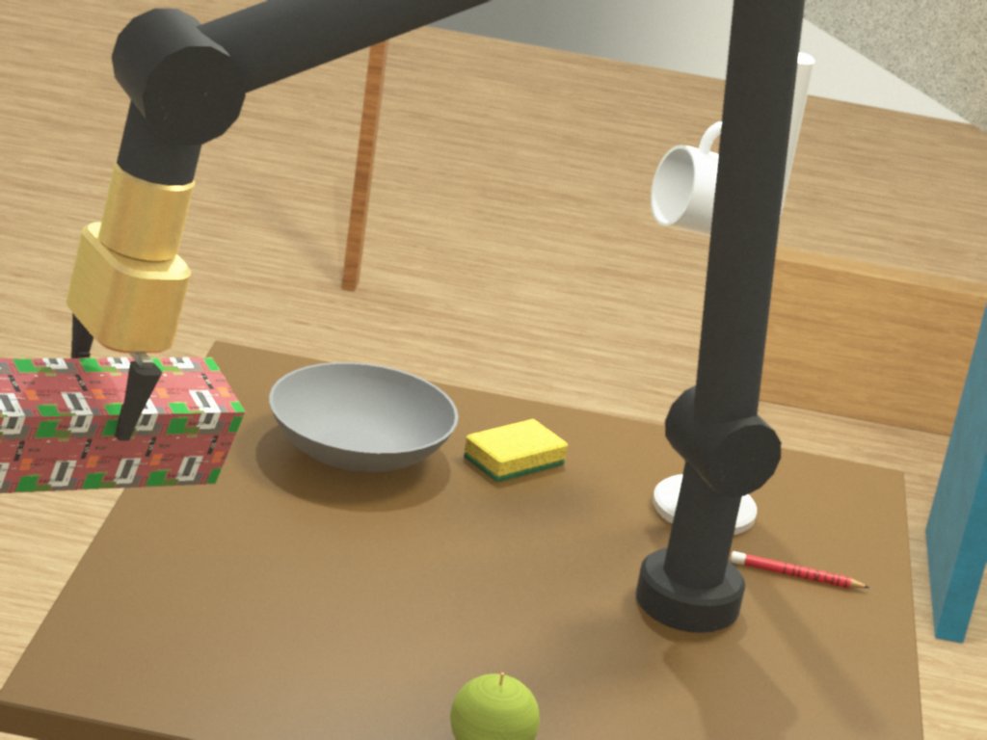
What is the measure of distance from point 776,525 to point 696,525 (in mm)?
239

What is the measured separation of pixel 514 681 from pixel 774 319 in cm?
278.0

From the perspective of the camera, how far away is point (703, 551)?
6.047 feet

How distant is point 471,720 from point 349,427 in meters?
0.54

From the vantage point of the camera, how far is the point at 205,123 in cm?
143.8

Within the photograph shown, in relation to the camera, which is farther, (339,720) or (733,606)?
(733,606)

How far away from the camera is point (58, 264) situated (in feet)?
14.92

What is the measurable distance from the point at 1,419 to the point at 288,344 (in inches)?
114.05

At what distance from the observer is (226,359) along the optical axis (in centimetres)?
220.0

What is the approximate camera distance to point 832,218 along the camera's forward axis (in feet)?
17.84

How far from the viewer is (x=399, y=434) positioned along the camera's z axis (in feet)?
6.88

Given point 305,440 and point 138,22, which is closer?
point 138,22

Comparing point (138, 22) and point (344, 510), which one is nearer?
point (138, 22)

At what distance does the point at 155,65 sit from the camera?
140.5 cm

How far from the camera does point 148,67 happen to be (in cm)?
140.9

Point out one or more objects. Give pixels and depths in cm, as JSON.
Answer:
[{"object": "sponge", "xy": [515, 450], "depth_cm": 206.0}, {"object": "pen", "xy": [795, 570], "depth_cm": 196.5}]

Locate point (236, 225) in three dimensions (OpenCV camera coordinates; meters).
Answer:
(-0.587, -0.329, 4.862)

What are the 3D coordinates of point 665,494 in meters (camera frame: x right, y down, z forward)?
(0.165, 0.120, 2.046)
